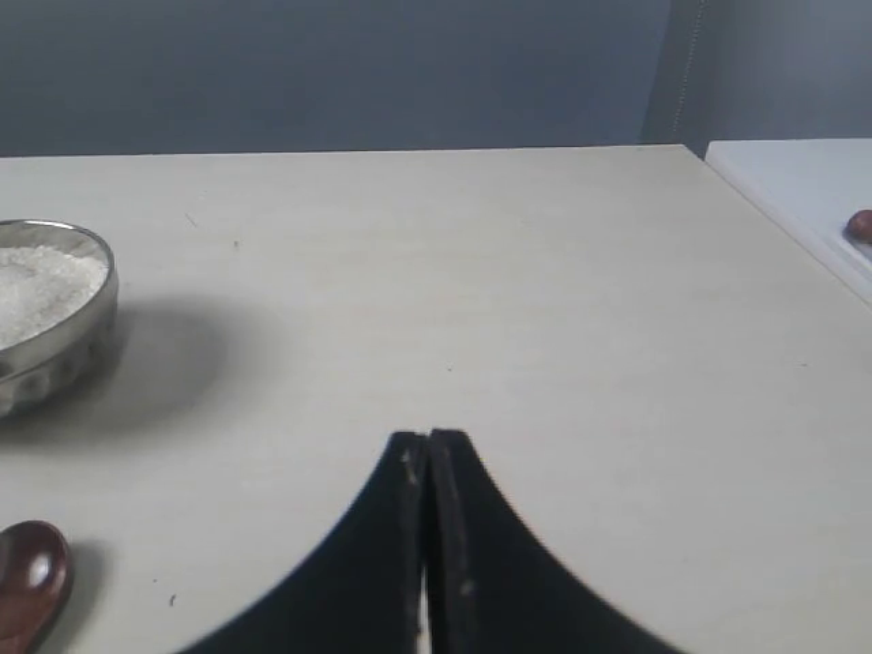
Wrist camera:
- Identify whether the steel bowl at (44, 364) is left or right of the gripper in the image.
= left
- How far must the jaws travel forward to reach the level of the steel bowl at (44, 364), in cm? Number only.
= 19.4
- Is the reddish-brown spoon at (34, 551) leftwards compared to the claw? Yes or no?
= yes
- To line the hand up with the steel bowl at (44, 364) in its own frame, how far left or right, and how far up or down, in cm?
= 18.4 left and 7.1 down
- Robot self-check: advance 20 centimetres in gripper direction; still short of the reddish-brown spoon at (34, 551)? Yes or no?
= no
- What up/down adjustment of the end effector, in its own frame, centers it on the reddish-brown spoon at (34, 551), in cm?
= 12.4 down
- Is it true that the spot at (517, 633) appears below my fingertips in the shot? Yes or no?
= yes
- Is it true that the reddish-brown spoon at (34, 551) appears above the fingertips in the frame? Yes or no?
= no
